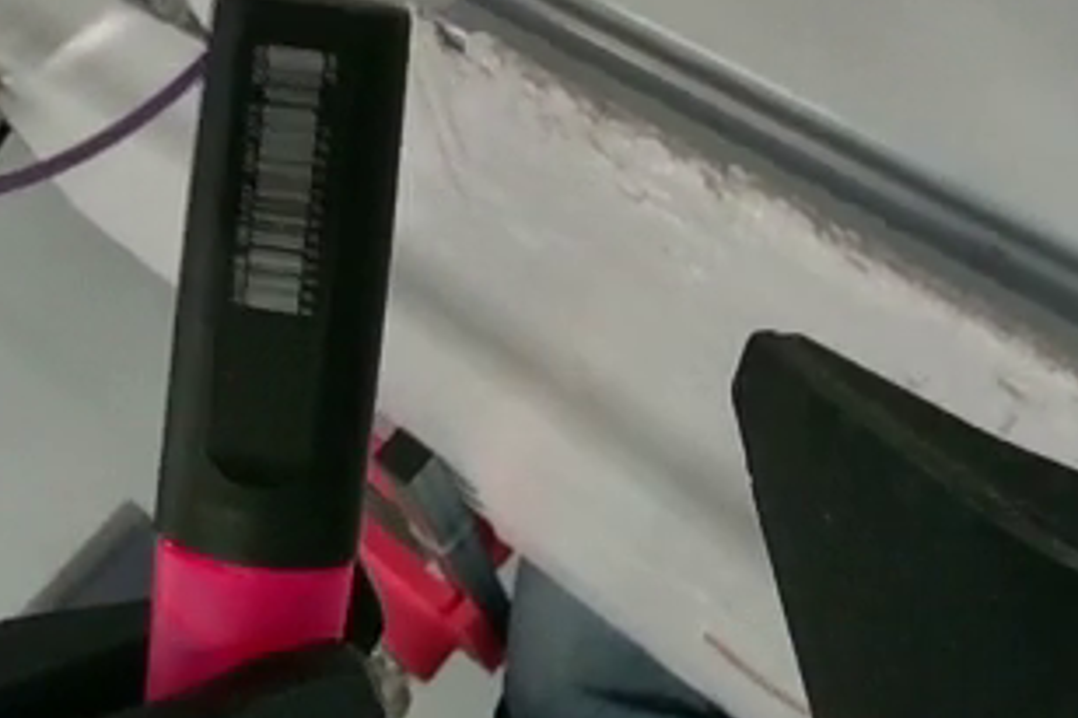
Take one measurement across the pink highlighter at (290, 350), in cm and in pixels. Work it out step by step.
Actual size ≈ 2.5 cm
Edges: (177, 339), (379, 359)
Apparent size = √((379 - 177)² + (359 - 339)²) = 203 px
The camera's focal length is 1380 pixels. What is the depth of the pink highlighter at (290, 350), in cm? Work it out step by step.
Distance = focal length · actual size / apparent size = 1380 · 2.5 / 203 = 17.0 cm
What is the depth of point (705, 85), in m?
0.314
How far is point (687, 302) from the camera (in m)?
0.397
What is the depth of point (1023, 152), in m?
0.252
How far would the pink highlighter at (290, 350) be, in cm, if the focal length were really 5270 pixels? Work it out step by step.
Distance = focal length · actual size / apparent size = 5270 · 2.5 / 203 = 64.9 cm
